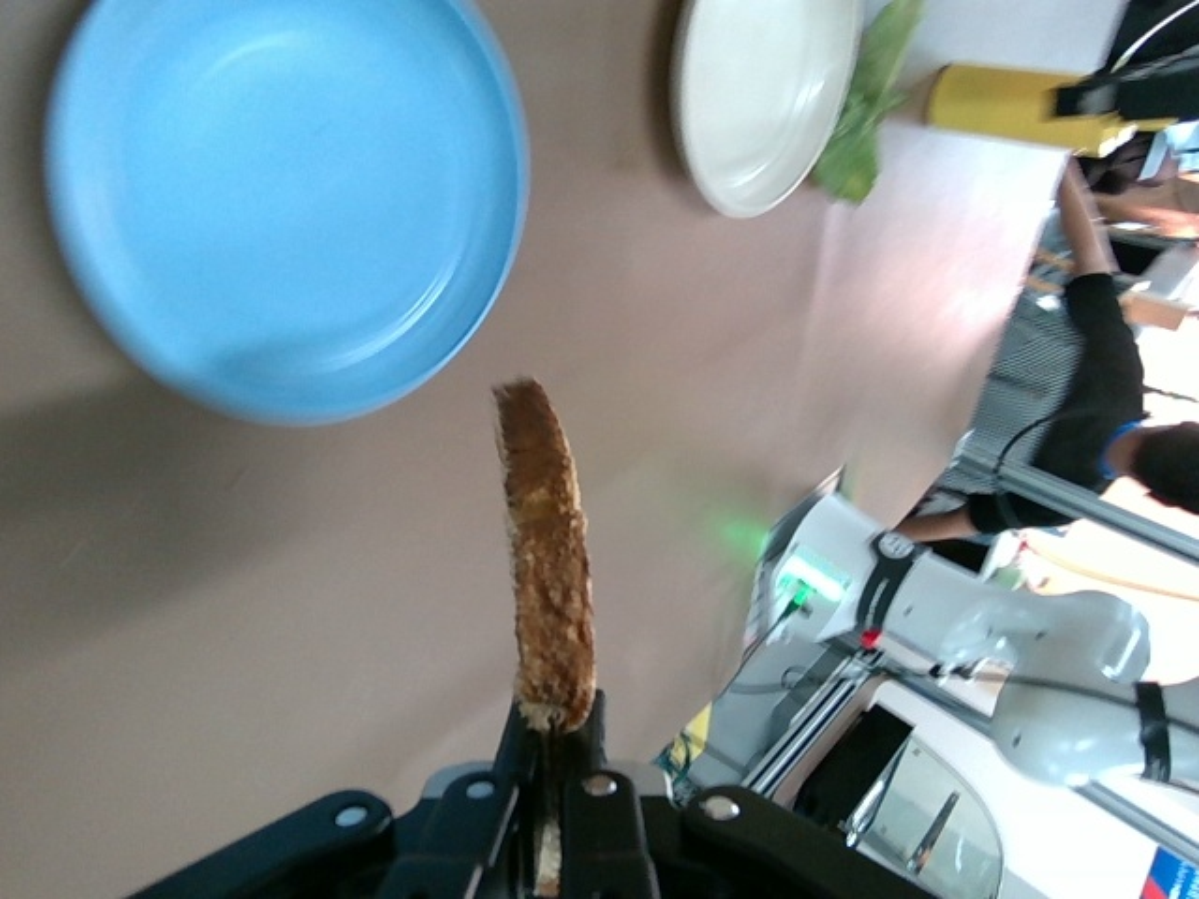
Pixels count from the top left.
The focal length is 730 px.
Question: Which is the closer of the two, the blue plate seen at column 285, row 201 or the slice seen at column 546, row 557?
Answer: The slice

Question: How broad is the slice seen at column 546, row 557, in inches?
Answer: 0.6 in

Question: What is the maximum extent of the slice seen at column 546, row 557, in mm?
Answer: 73 mm

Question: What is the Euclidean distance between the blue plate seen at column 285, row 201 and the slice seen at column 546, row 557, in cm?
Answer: 24.9 cm

